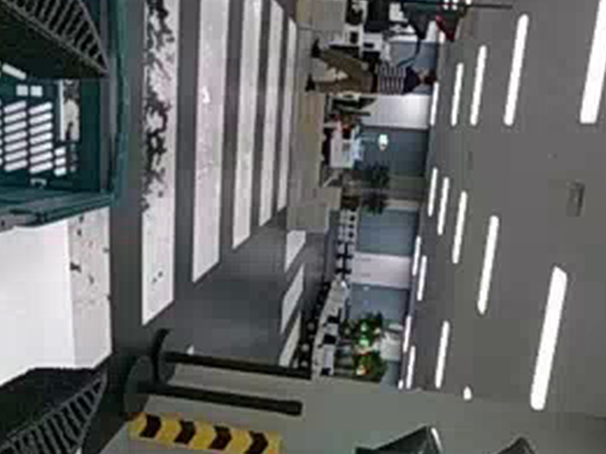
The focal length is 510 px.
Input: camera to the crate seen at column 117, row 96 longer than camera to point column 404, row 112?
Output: no
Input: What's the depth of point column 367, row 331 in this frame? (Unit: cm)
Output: 1097.6 centimeters
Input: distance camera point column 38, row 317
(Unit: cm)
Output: 62.2 centimeters
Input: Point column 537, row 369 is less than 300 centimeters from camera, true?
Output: no
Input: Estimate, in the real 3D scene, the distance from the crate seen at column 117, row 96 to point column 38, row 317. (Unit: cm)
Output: 32.7 centimeters
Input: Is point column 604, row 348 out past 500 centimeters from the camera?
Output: no
